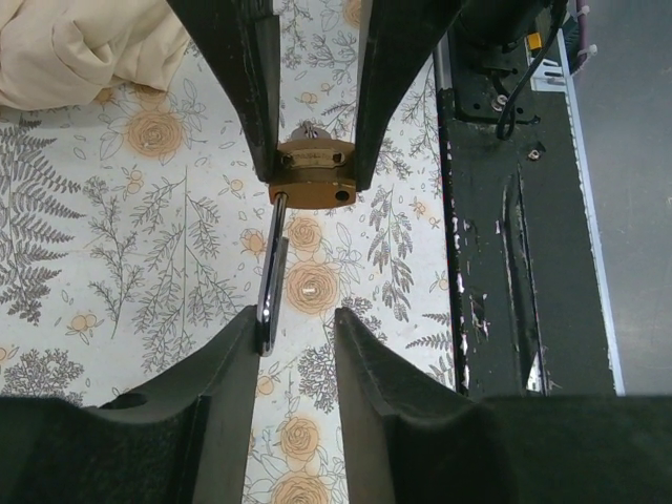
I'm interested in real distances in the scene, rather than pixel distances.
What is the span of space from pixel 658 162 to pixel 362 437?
1.535 feet

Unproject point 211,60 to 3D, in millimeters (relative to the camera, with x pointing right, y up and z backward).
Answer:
(-31, 47, -109)

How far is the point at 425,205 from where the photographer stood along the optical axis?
373mm

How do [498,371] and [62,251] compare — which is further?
[498,371]

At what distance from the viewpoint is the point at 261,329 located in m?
0.13

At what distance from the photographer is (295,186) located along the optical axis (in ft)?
0.50

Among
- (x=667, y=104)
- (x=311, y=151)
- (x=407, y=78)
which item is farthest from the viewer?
(x=667, y=104)

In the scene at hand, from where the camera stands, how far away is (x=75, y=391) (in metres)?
0.29

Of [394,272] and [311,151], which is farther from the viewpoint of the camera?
[394,272]

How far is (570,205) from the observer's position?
0.40 metres

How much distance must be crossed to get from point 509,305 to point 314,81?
0.800ft

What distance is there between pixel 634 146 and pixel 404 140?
0.22m

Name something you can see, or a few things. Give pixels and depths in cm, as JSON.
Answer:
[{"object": "brass padlock", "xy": [311, 182], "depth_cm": 15.3}]

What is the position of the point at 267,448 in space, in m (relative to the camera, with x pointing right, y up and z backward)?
(-0.047, -0.133, -0.300)

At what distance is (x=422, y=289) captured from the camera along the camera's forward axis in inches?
13.90

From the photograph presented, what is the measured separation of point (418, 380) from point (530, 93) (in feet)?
1.31

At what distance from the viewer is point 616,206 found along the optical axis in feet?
1.33

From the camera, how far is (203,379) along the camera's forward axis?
8.3 cm
